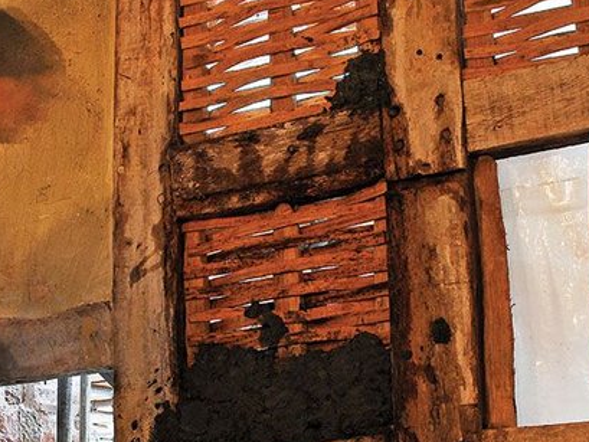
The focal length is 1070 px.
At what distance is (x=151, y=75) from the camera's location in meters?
3.14

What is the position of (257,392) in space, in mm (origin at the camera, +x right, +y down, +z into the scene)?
(-97, 446, 2767)

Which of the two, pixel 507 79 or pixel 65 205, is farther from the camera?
pixel 65 205

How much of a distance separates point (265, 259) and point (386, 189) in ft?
1.24

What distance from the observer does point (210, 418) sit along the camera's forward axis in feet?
9.18

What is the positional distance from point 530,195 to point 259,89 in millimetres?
785

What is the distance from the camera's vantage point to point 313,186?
283 centimetres

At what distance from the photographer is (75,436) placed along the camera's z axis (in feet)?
17.3

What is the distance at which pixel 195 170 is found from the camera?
118 inches

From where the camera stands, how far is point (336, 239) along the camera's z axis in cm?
278

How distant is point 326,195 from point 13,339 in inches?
42.6

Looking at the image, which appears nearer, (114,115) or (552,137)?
(552,137)

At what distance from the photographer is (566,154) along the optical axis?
9.13 ft

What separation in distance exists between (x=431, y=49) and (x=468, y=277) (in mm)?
592

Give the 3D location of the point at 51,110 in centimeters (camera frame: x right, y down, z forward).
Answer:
(-76, -34, 334)

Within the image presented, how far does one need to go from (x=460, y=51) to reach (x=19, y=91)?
1448 mm

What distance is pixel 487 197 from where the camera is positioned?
2675mm

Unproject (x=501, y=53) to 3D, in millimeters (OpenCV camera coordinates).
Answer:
(508, -407, 2705)

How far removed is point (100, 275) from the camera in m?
3.10

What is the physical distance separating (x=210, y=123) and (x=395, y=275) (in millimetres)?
724

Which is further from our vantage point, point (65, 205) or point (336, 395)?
point (65, 205)
